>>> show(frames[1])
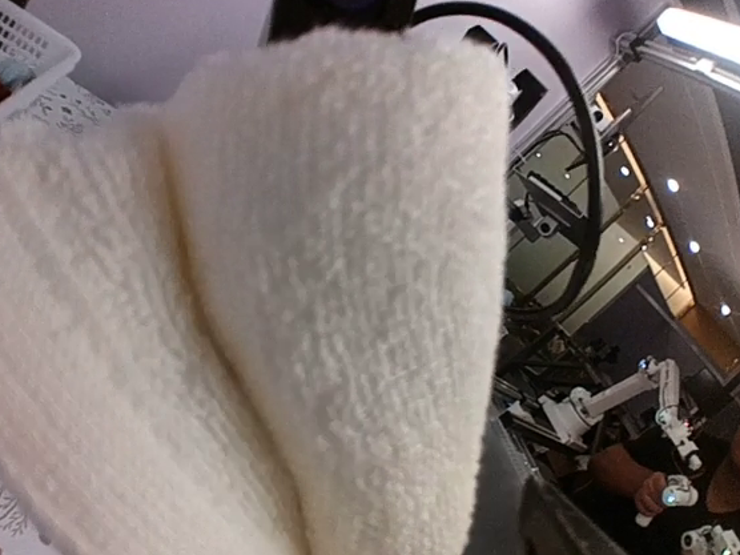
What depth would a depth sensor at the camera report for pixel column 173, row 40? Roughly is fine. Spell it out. sixty-one centimetres
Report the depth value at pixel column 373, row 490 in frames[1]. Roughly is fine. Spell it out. six centimetres
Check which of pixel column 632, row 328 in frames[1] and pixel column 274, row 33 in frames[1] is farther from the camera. pixel column 632, row 328 in frames[1]
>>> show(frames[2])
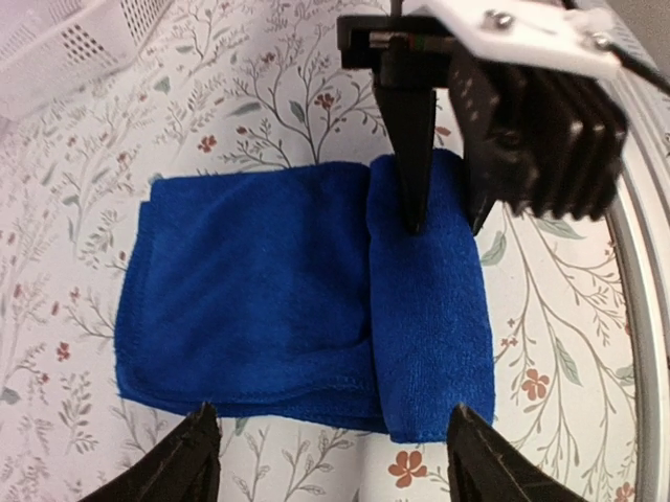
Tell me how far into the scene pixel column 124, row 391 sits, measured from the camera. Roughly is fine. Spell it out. nineteen centimetres
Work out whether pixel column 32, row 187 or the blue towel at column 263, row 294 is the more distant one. pixel column 32, row 187
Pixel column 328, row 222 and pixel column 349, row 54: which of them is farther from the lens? pixel column 328, row 222
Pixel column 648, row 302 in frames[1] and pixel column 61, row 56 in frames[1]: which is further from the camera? pixel column 648, row 302 in frames[1]
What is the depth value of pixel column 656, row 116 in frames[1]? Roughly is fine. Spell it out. two hundred ninety-three centimetres
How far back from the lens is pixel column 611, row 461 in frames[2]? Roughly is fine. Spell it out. thirteen centimetres
